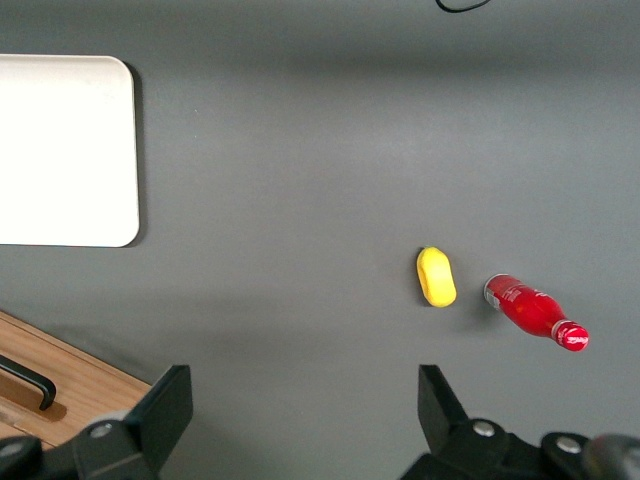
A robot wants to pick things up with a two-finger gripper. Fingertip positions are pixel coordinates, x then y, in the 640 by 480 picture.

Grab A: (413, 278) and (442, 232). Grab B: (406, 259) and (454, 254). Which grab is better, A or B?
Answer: B

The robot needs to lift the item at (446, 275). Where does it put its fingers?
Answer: [[412, 280], [453, 271]]

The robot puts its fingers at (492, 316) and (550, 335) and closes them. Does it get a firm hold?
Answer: No

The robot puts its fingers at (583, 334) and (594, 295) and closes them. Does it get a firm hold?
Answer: No

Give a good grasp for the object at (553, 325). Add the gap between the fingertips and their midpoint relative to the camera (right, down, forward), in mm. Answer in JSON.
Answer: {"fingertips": [[548, 354], [566, 303]], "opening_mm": 58, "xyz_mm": [246, 94, 405]}

